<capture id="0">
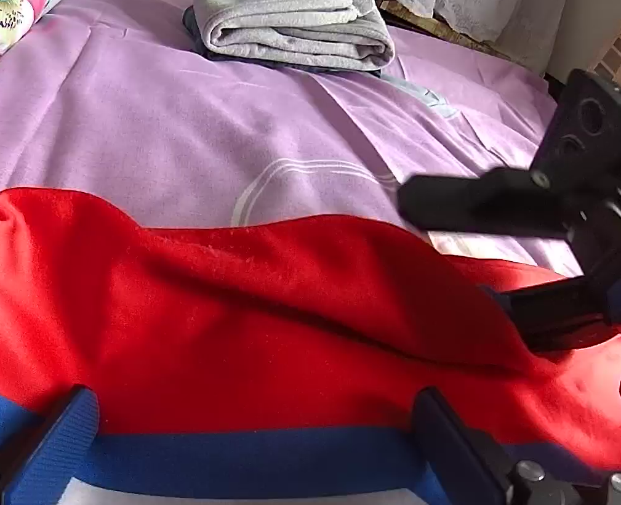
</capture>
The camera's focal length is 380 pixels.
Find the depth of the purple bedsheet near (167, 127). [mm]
219 mm

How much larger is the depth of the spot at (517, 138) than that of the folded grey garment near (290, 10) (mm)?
189 mm

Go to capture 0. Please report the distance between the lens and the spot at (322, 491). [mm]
89 mm

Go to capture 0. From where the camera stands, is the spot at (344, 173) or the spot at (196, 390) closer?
the spot at (196, 390)

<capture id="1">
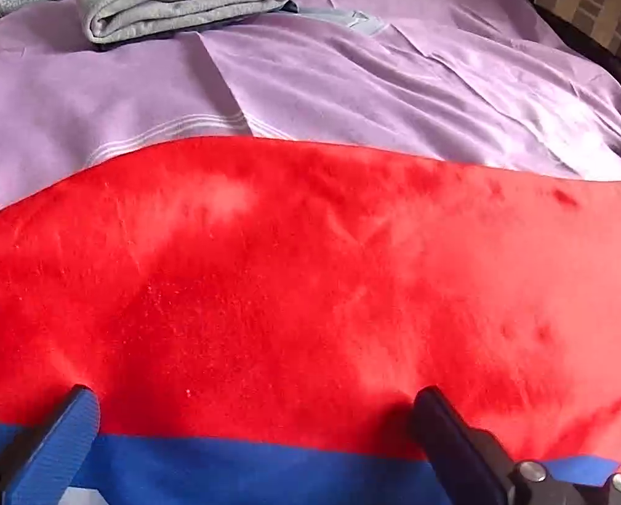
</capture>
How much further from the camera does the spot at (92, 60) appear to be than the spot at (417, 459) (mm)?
187 mm

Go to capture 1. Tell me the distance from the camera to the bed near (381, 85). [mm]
286 mm

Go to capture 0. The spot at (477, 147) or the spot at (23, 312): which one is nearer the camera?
the spot at (23, 312)

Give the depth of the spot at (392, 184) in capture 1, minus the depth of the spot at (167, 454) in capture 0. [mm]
78 mm

